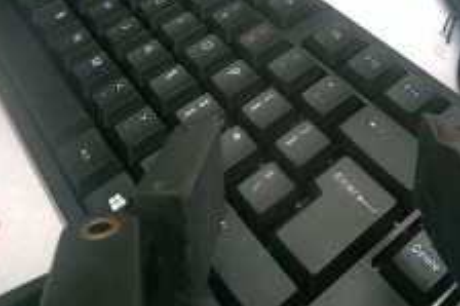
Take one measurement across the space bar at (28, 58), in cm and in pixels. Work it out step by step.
Real size ≈ 1.5 cm
Edges: (9, 71), (42, 50)
Apparent size = √((42 − 9)² + (71 − 50)²) = 39 px
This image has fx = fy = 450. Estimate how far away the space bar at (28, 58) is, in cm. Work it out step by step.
Depth = focal length × real size ÷ apparent size = 450 × 1.5 ÷ 39 = 17.3 cm
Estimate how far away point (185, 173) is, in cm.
7.6
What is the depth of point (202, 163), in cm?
8.1
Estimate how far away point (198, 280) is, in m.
0.079
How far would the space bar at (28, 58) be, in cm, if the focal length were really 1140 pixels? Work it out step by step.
Depth = focal length × real size ÷ apparent size = 1140 × 1.5 ÷ 39 = 43.8 cm
